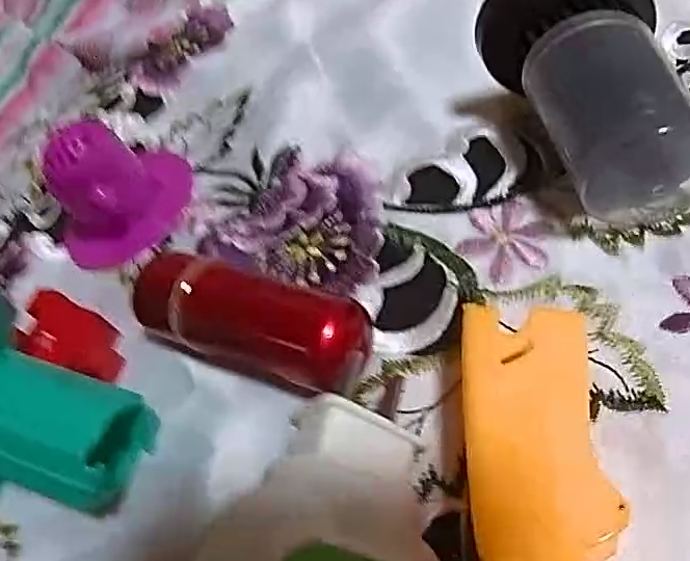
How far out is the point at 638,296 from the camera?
15.1cm

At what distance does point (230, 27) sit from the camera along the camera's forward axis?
0.282 metres

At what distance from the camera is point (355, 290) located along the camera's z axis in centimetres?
17.8

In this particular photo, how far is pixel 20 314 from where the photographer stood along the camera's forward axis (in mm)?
221

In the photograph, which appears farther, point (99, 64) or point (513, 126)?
point (99, 64)

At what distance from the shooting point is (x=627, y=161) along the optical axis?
14.2cm

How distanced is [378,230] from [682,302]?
8.8cm

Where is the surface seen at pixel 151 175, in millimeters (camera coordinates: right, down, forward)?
(-69, -41, 226)

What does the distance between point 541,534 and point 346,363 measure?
66 mm

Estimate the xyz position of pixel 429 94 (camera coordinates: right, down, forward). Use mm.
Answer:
(30, -66, 216)

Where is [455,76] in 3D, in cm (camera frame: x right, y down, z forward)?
(3.9, -7.4, 21.7)

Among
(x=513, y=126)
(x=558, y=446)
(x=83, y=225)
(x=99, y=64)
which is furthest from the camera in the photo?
(x=99, y=64)

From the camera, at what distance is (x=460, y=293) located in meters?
0.168

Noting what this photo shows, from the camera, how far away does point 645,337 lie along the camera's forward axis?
14.5cm

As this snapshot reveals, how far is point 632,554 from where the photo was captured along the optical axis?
0.383 feet

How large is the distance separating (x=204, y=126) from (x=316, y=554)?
193mm

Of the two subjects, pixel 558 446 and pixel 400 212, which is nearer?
pixel 558 446

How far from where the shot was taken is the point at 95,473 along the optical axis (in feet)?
0.461

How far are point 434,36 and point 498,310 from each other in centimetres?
12.5

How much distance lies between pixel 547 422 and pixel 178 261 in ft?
0.354

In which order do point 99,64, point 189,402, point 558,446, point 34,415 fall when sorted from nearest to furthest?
point 558,446
point 34,415
point 189,402
point 99,64

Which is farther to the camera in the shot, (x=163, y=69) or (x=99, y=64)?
(x=99, y=64)

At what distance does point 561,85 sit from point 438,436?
0.311 feet
